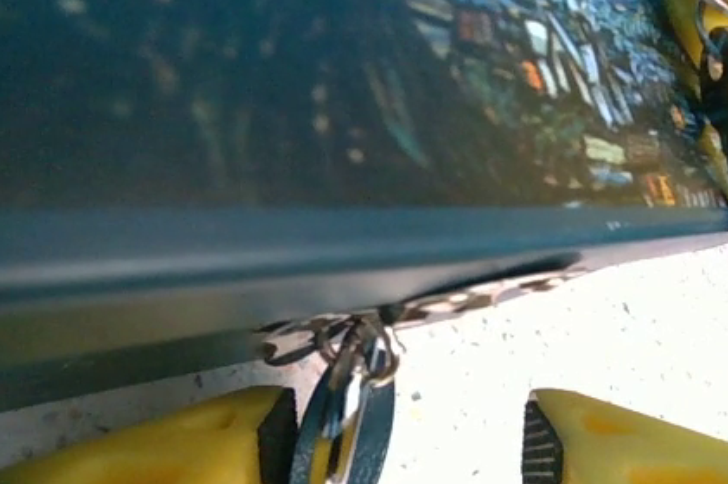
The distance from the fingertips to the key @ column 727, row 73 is 6.3 centimeters.
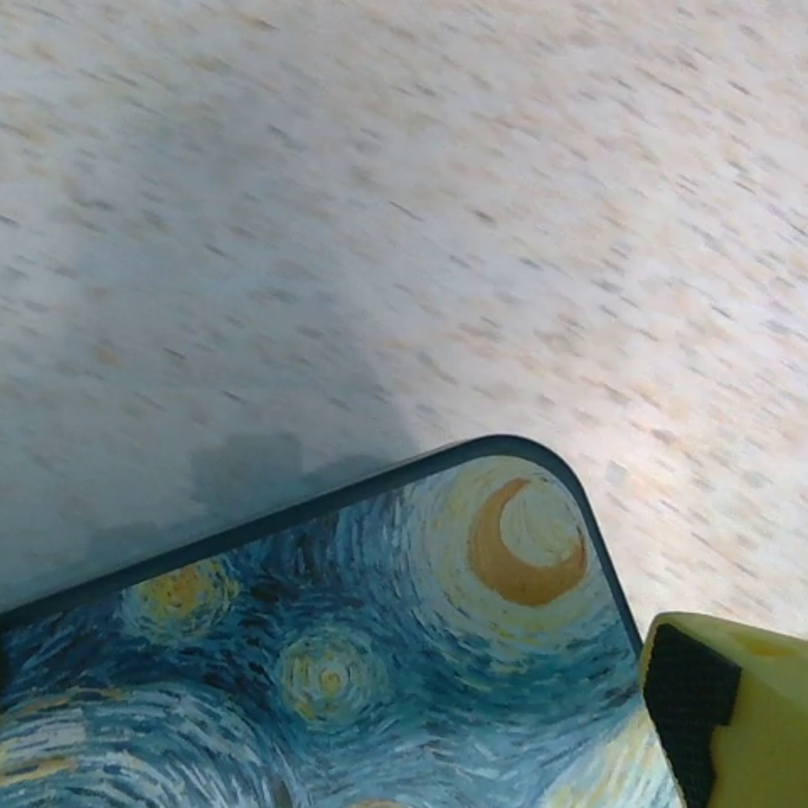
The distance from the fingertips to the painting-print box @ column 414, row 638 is 1.7 centimeters.
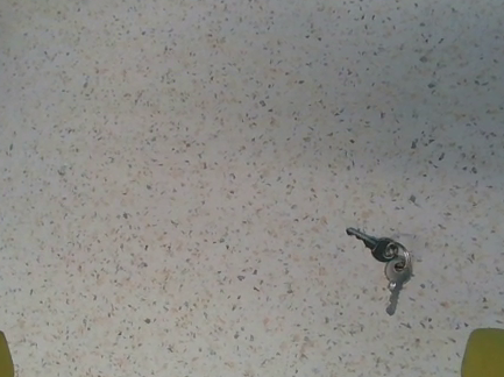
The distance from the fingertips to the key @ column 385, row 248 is 18.0 centimeters.
